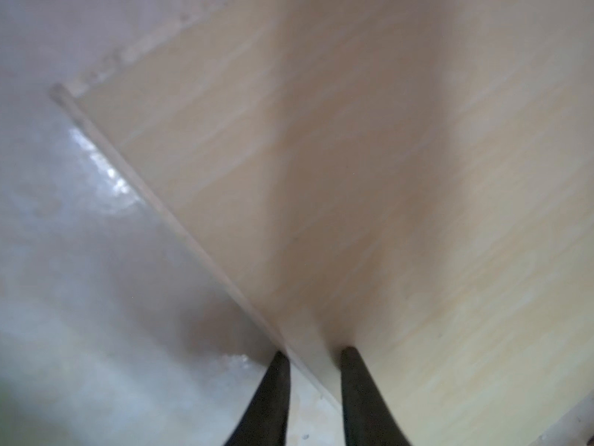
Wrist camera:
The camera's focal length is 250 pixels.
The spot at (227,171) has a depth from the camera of 2.8 in.
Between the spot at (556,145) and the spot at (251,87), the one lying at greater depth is the spot at (556,145).
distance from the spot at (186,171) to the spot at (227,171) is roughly 0.4 in
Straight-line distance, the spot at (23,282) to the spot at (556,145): 7.0 in.
